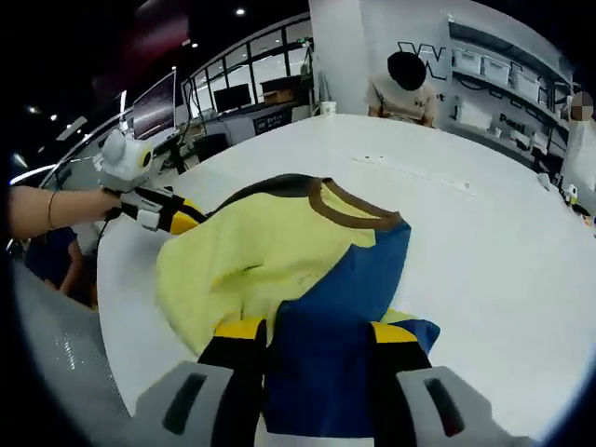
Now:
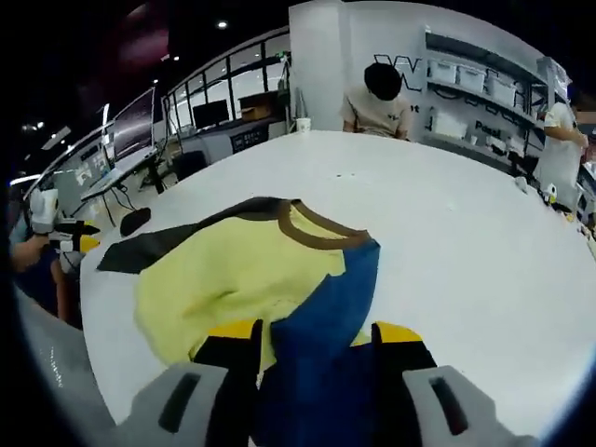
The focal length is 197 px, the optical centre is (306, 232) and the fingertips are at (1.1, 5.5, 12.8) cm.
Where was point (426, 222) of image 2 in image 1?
[452, 209]
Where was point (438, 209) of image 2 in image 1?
[463, 196]
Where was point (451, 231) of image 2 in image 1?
[475, 219]
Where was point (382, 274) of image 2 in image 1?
[410, 258]
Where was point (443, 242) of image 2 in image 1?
[468, 230]
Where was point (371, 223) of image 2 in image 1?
[399, 207]
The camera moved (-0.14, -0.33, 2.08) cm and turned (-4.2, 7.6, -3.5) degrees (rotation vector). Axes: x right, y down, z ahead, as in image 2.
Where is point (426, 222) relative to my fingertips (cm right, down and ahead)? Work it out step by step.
Same point in image 1: (452, 209)
Lens distortion: too large to triangulate
Estimated depth: about 22.4 cm
Right of the camera: about 15.6 cm
Down from the camera: about -1.4 cm
Offset = (right, down, depth) - fingertips = (15.6, -1.4, 22.4) - (1.1, 5.5, 12.8) = (14.5, -6.9, 9.6) cm
Would the fingertips close on that exact spot? no
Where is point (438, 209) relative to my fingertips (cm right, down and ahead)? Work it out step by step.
Same point in image 1: (463, 196)
Lens distortion: too large to triangulate
Estimated depth: about 24.6 cm
Right of the camera: about 19.6 cm
Down from the camera: about -3.6 cm
Offset = (right, down, depth) - fingertips = (19.6, -3.6, 24.6) - (1.1, 5.5, 12.8) = (18.5, -9.1, 11.8) cm
Would the fingertips close on that exact spot? no
